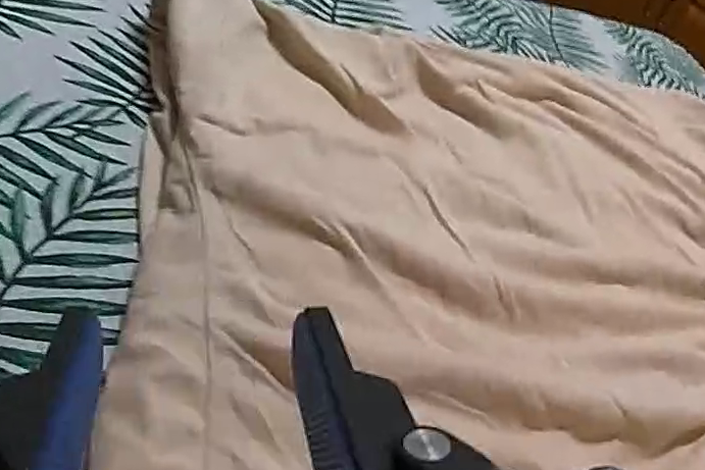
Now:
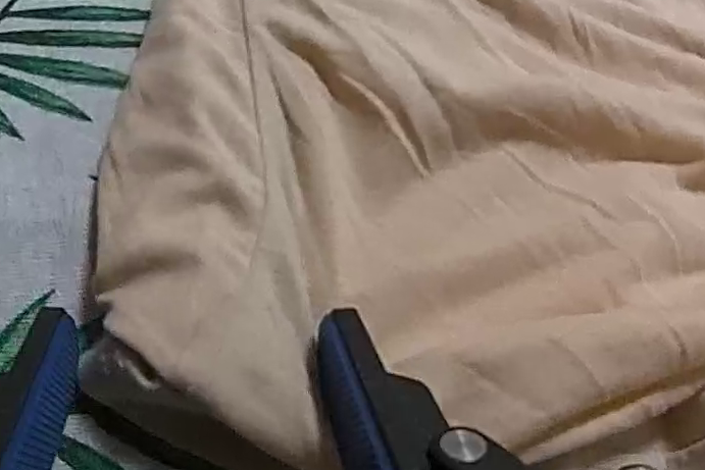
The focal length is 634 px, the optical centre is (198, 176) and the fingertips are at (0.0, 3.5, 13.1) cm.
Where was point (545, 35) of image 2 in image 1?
[472, 305]
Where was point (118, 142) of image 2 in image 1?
[96, 439]
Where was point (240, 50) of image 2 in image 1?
[200, 348]
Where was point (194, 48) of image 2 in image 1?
[157, 359]
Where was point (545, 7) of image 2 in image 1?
[473, 282]
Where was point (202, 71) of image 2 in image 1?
[163, 379]
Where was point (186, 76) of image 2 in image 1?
[149, 386]
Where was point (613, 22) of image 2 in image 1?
[538, 274]
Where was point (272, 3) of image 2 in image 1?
[229, 308]
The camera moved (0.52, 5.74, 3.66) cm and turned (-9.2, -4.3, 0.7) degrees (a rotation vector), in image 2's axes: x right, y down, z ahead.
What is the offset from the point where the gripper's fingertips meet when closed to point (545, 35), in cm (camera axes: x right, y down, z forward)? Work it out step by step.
In image 1: (472, 305)
Lens distortion: too large to triangulate
Estimated depth ≈ 17.3 cm
Right of the camera ≈ 10.9 cm
Down from the camera ≈ -4.4 cm
From the fingertips = (right, down, depth) - fingertips = (10.9, -4.4, 17.3) - (0.0, 3.5, 13.1) = (10.9, -7.9, 4.2) cm
Between the fingers? no
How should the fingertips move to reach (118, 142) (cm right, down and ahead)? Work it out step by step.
In image 1: (96, 439)
Lens distortion: too large to triangulate
Estimated depth ≈ 14.0 cm
Right of the camera = (x - centre x) × depth / focal length = (118 - 198) × 14.0 / 634 = -1.8 cm
Down from the camera = (y - centre y) × depth / focal length = (142 - 176) × 14.0 / 634 = -0.8 cm
From the fingertips = (right, down, depth) - fingertips = (-1.8, -0.8, 14.0) - (0.0, 3.5, 13.1) = (-1.8, -4.3, 0.9) cm
Between the fingers? no
